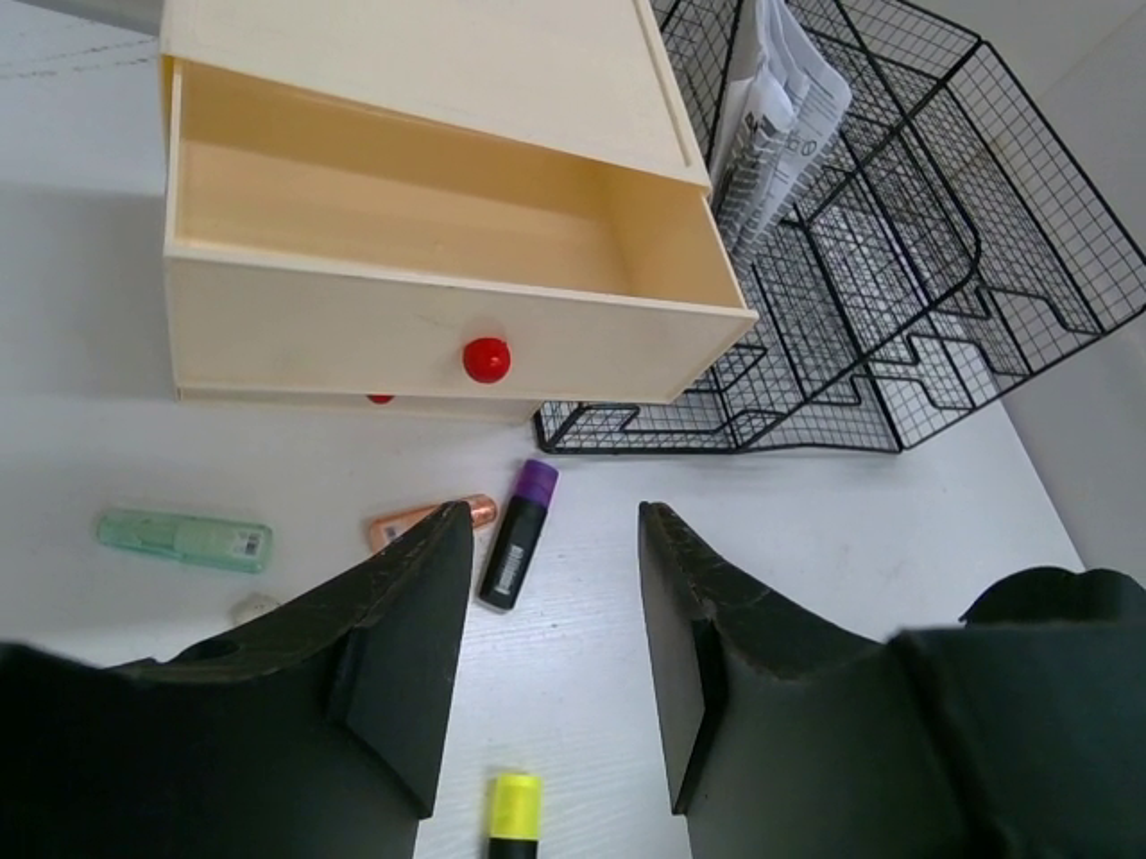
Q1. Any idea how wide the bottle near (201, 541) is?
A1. 2.4 cm

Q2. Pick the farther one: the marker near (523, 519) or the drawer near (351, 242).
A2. The marker

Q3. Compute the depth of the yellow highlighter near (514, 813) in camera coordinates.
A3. 37.9 cm

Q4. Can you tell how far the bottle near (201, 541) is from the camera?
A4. 37.7 cm

